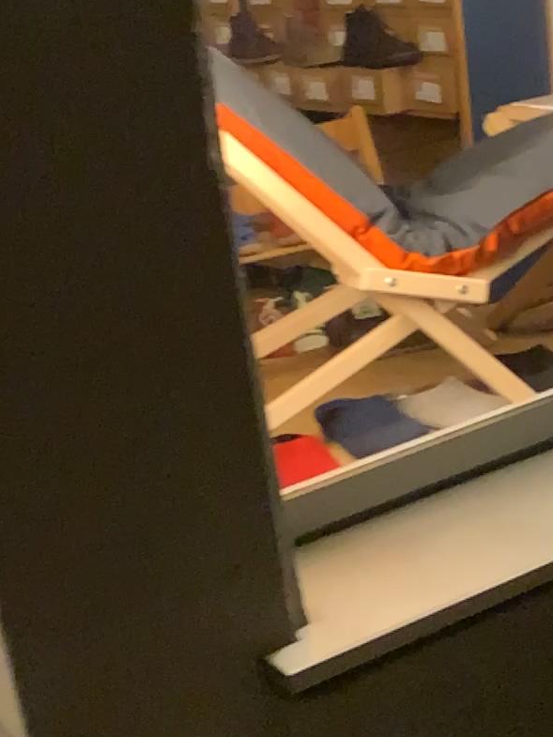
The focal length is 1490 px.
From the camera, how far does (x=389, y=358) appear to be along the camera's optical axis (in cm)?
243

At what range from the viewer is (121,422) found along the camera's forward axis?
63.6 inches

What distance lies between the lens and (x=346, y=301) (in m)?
2.35

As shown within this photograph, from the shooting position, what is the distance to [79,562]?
162 cm

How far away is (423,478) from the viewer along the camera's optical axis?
2096 millimetres

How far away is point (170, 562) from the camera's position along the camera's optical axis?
169 cm

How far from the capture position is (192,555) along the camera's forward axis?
1703 millimetres

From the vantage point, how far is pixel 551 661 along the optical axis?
6.44 ft

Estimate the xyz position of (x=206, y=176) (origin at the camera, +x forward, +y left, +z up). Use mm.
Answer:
(1615, 74, 205)

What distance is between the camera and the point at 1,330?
1.53 m
